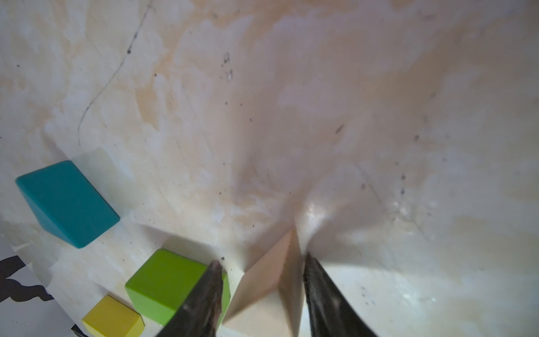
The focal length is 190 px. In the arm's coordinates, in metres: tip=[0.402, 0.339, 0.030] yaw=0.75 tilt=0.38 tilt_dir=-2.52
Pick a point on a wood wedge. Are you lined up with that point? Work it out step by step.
Wood wedge: at (271, 287)
Where the gripper would land: (264, 270)
Gap right in the image ~ 0.009 m
Gap up in the image ~ 0.010 m, ignoring height (the point only appears below the landing spot because of the viewpoint)
Image right, in the arm's axes = (cos(yaw), sin(yaw)) = (cos(0.75), sin(0.75)) = (0.732, 0.682)
Image up, in the arm's axes = (-sin(yaw), cos(yaw)) = (-0.682, 0.732)
Move = gap right * image right + gap up * image up = 0.009 * (0.732, 0.682) + 0.010 * (-0.682, 0.732) = (0.000, 0.013) m
Goal = tip + move = (0.402, 0.339) + (0.000, 0.013) = (0.402, 0.352) m
Distance to move = sqrt(0.000**2 + 0.013**2) = 0.013 m
Lined up (within 0.02 m)? 0.013 < 0.02, so yes
